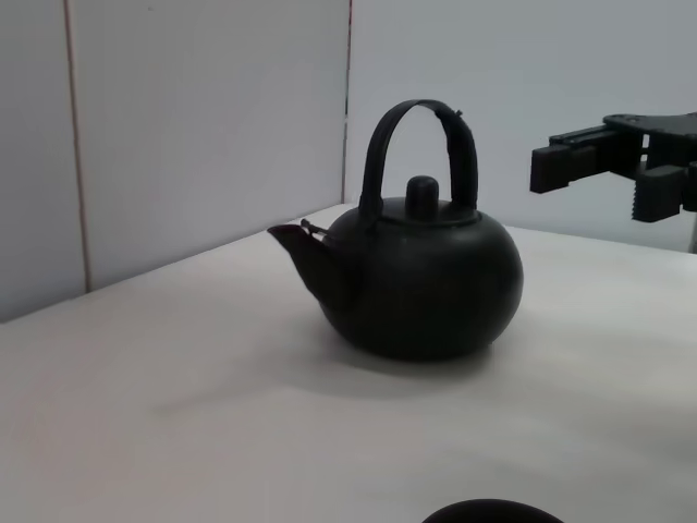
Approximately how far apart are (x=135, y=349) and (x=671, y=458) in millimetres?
306

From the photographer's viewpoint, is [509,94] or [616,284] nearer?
[616,284]

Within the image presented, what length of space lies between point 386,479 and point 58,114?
0.333 metres

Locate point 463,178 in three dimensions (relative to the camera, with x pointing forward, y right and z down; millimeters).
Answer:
(438, 81, -57)

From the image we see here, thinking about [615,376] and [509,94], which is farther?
[509,94]

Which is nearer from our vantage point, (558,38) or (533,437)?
(533,437)

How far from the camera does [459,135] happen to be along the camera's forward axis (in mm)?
431

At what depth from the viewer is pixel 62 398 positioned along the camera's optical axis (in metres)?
0.357

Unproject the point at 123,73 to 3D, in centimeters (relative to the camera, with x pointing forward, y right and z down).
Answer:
(50.0, -16.2, -14.3)

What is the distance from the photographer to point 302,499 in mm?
284

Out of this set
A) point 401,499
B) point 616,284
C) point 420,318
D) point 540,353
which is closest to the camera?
point 401,499

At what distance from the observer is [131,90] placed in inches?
20.05

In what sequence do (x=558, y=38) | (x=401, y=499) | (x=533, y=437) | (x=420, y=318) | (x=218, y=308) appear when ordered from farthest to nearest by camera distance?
(x=558, y=38), (x=218, y=308), (x=420, y=318), (x=533, y=437), (x=401, y=499)

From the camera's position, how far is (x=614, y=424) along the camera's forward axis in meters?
0.353

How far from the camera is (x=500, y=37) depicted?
71.1 cm

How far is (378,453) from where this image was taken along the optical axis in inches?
12.53

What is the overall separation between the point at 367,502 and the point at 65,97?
34.4 cm

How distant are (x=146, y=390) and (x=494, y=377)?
0.662 ft

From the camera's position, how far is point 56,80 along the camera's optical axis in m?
0.452

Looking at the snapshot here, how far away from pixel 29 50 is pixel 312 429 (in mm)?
305

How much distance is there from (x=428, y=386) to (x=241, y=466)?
0.127m

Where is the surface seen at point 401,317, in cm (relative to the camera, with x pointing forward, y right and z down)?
(38.5, 3.5, 3.1)

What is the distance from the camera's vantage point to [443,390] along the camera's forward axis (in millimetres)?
381
